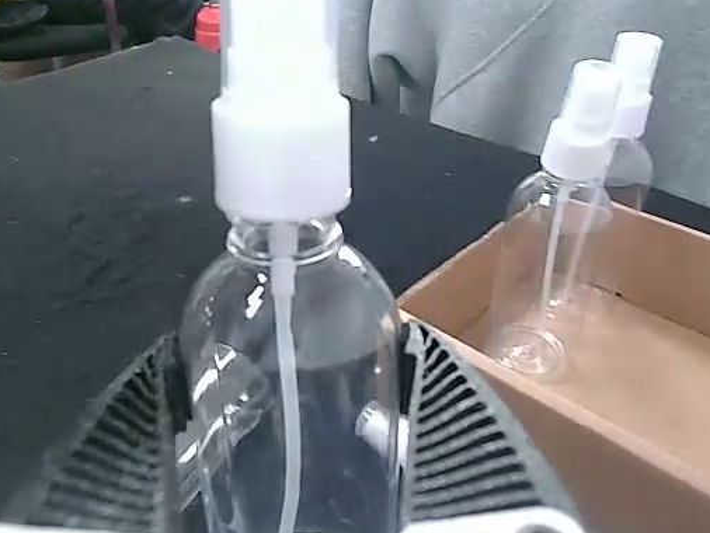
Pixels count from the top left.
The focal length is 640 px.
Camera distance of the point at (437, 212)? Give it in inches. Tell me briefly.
Looking through the camera, the point at (437, 212) is about 17.1in away.
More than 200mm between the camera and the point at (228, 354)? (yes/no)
No
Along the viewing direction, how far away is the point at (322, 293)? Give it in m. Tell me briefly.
The estimated depth of the point at (322, 293) from the camera is 0.112m.
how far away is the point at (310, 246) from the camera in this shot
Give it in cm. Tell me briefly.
The point at (310, 246) lies at roughly 11.0cm from the camera.
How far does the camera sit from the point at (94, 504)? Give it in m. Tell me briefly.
In camera coordinates, the point at (94, 504) has a depth of 0.087m.
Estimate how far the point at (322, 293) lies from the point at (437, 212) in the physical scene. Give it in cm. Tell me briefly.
From the point at (437, 212) to the point at (322, 293) it is 33.1cm.
